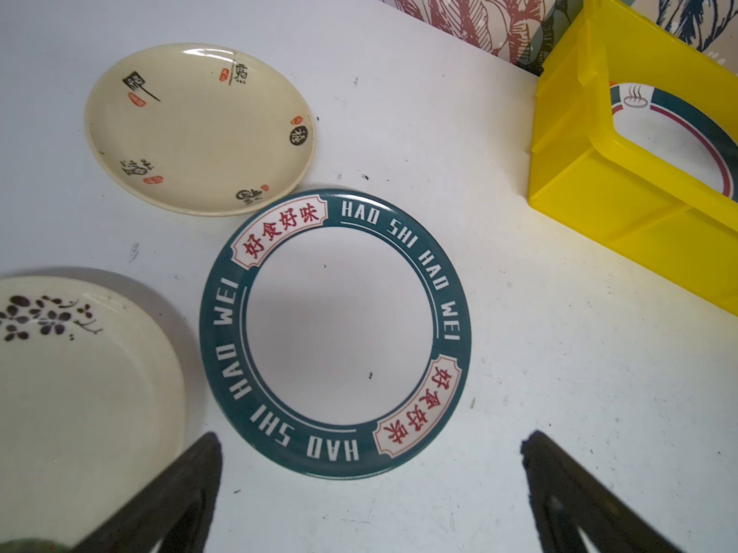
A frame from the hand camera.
How far apart, point to point, are the teal-rimmed plate at [336, 331] and the flower-sprig plate at [49, 383]? Answer in centimeters. Leave out the unit.
15.5
What depth does the camera see the calligraphy plate at [198, 128] at? Answer in centimeters. Leave out the unit.
23.8
Find the depth of the teal-rimmed plate at [336, 331]. Answer in centimeters. Leave out the unit.
21.9
how far away is the flower-sprig plate at [49, 383] from the camera in this shot
Answer in centimeters. Leave out the unit.
16.5
i need the depth for the white counter at [601, 383]
Answer in centimeters. Leave out the unit.
27.0
Estimate the distance from the camera to pixel [142, 361]. Answer in centimeters. Leave out the unit.
17.6
Could you check if pixel [270, 325] is closer to the camera than 36 centimetres? Yes or no?
yes
